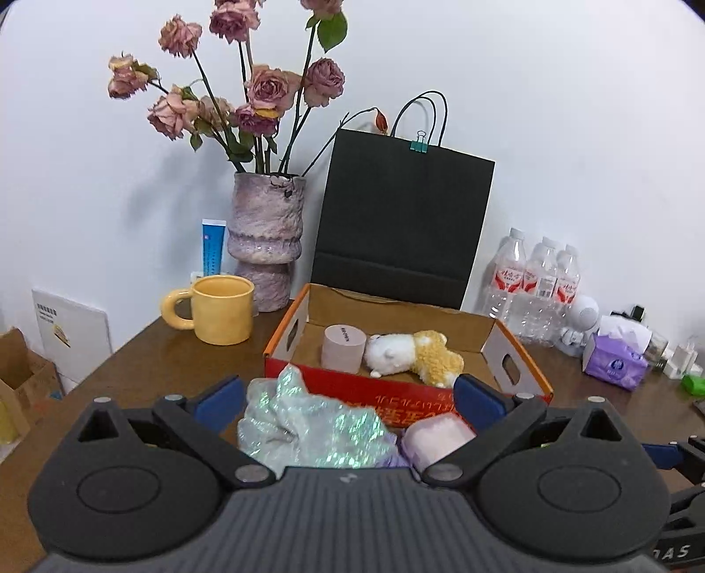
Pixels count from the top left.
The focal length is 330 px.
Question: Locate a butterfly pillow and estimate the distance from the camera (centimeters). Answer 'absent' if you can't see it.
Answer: absent

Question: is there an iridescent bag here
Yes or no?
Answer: yes

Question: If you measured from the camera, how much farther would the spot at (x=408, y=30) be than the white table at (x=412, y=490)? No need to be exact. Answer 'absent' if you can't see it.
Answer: absent

